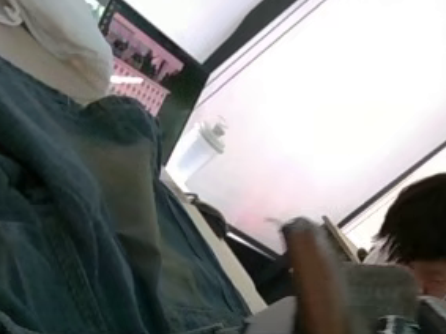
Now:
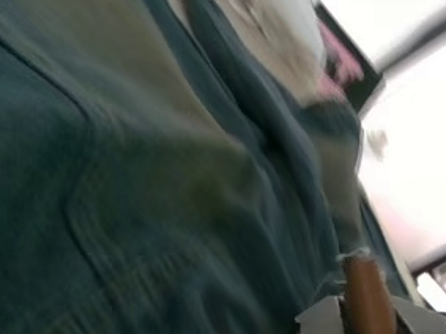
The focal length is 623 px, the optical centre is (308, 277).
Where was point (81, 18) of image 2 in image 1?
out of view
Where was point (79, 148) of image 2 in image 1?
out of view
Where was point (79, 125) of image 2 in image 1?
out of view
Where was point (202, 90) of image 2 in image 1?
out of view
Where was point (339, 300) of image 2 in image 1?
on the gripper
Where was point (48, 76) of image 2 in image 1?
out of view
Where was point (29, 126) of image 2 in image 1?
out of view
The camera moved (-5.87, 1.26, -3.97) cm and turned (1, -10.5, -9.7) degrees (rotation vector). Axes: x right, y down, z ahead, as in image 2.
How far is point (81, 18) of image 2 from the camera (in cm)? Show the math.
In image 1: out of view, so can't triangulate
Estimated depth ≈ 24.3 cm
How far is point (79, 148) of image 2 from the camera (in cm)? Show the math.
In image 1: out of view, so can't triangulate
Estimated depth ≈ 18.5 cm
